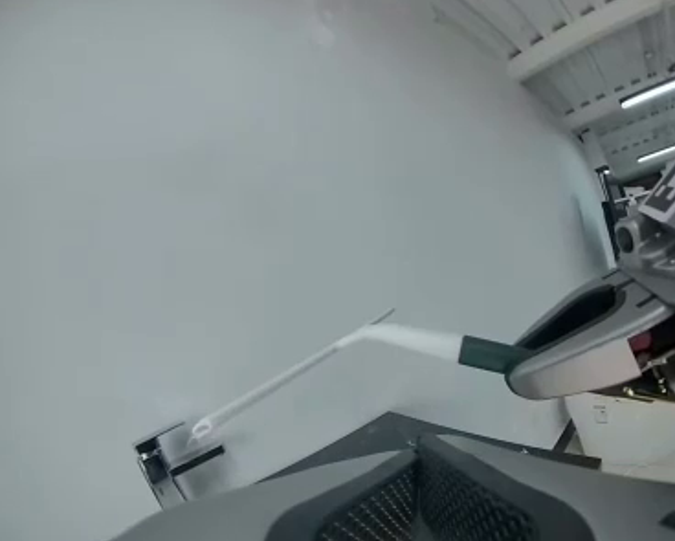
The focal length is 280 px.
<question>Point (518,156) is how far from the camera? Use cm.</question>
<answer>Roughly 149.6 cm.</answer>
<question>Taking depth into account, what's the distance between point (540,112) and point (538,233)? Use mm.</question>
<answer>Estimated: 1798 mm.</answer>
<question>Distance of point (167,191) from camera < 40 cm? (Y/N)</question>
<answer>N</answer>
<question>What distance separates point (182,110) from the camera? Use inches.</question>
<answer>Somewhere near 23.6 in.</answer>
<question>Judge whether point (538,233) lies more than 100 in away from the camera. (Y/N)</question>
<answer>N</answer>
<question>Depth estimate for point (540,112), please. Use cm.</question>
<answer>Its depth is about 214.2 cm.</answer>
